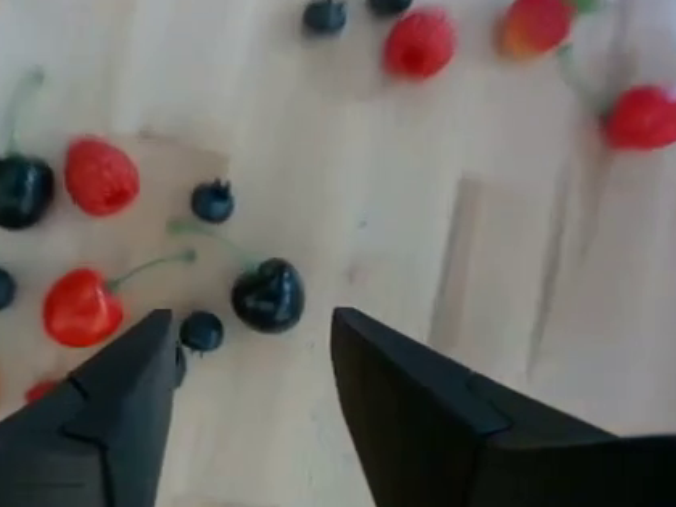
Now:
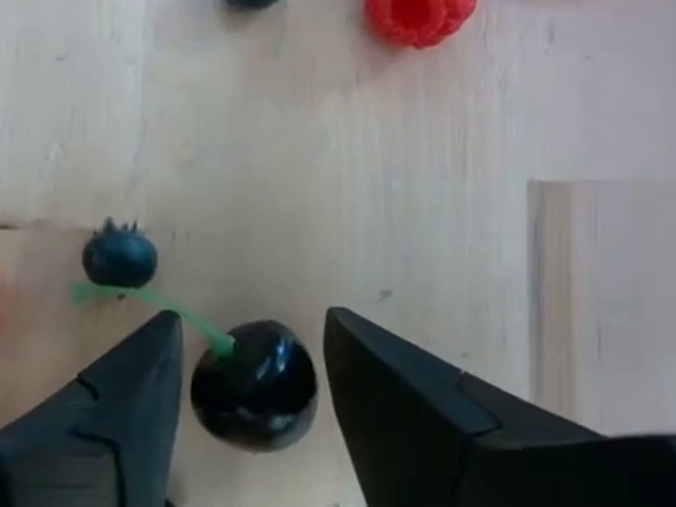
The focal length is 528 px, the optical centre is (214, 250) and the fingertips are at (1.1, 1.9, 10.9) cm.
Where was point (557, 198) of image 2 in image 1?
[472, 194]
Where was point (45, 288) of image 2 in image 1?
[165, 184]
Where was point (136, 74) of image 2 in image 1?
[242, 59]
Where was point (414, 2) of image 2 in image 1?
[414, 55]
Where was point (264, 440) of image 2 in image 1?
[267, 326]
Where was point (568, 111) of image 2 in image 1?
[490, 138]
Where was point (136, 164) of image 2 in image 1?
[231, 116]
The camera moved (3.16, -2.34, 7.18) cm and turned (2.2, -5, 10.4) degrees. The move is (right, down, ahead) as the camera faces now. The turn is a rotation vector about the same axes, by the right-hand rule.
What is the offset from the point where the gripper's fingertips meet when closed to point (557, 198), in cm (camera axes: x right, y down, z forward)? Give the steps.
In image 1: (472, 194)
Lens distortion: small
Without the rotation = (472, 194) rotated by (-2.2, 5, -10.4) degrees = (517, 160)
Disparity in x = 517 - 557 = -40 px
Pixels from centre = 517 - 214 = 303 px
Depth = (focal length * move right - pixels from centre * move ahead) / disparity = (528 * 3.16 - 303 * 7.18) / (-40) = (1668.48 - 2175.54) / (-40) = -507.06 / (-40) = 12.7 cm
Right of the camera = (x - centre x) * depth / focal length = (557 - 214) * 12.7 / 528 = 8.3 cm
Down from the camera = (y - centre y) * depth / focal length = (198 - 250) * 12.7 / 528 = -1.3 cm
From the fingertips = (right, down, depth) - fingertips = (8.3, -1.3, 12.7) - (1.1, 1.9, 10.9) = (7.2, -3.2, 1.8) cm
Would closing now pinch that exact spot? no
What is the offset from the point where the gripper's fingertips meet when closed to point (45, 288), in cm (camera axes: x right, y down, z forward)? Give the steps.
In image 1: (165, 184)
Lens distortion: small
Without the rotation = (165, 184) rotated by (-2.2, 5, -10.4) degrees = (202, 210)
Disparity in x = 202 - 45 = 157 px
Pixels from centre = 202 - 214 = -12 px
Depth = (focal length * move right - pixels from centre * move ahead) / disparity = (528 * 3.16 - (-12) * 7.18) / 157 = (1668.48 - (-86.16)) / 157 = 1754.64 / 157 = 11.2 cm
Right of the camera = (x - centre x) * depth / focal length = (45 - 214) * 11.2 / 528 = -3.6 cm
Down from the camera = (y - centre y) * depth / focal length = (288 - 250) * 11.2 / 528 = 0.8 cm
From the fingertips = (right, down, depth) - fingertips = (-3.6, 0.8, 11.2) - (1.1, 1.9, 10.9) = (-4.7, -1.1, 0.3) cm
Would closing now pinch that exact spot? maybe
